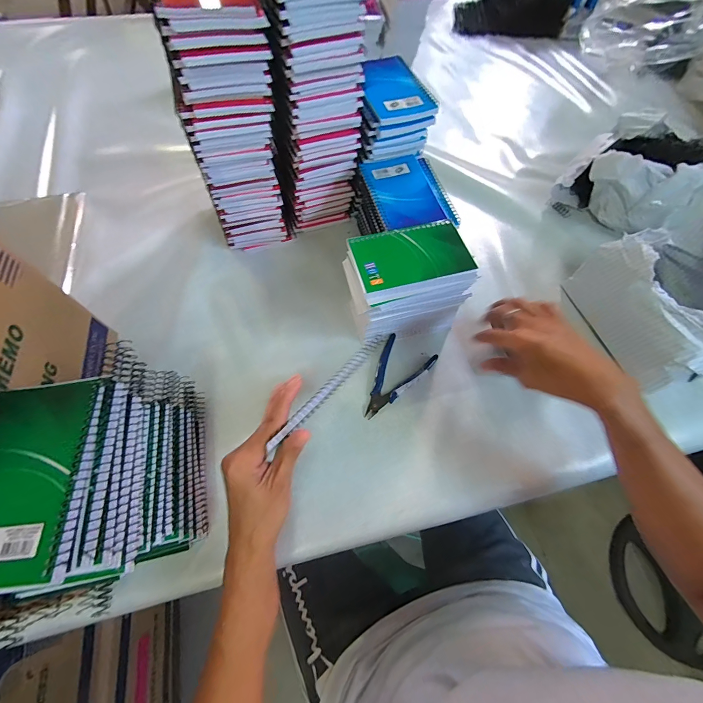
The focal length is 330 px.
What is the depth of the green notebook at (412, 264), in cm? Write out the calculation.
Edges: (357, 274), (464, 243)
True size across the line of sight ≈ 12.7 cm
Size in pixels = √((464 − 357)² + (274 − 243)²) = 111 px
Depth = focal length × true size / size in pixels = 330 × 12.7 / 111 = 37.8 cm
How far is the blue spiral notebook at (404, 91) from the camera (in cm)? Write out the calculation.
Edges: (363, 103), (437, 103)
True size across the line of sight ≈ 9.7 cm
Size in pixels = 437 − 363 = 74 px
Depth = focal length × true size / size in pixels = 330 × 9.7 / 74 = 43.3 cm
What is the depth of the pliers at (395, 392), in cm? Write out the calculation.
Edges: (365, 417), (437, 355)
True size across the line of sight ≈ 12.4 cm
Size in pixels = √((437 − 365)² + (417 − 355)²) = 95 px
Depth = focal length × true size / size in pixels = 330 × 12.4 / 95 = 43.1 cm
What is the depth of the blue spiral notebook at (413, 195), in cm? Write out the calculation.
Edges: (354, 215), (457, 215)
True size across the line of sight ≈ 13.5 cm
Size in pixels = 457 − 354 = 103 px
Depth = focal length × true size / size in pixels = 330 × 13.5 / 103 = 43.3 cm
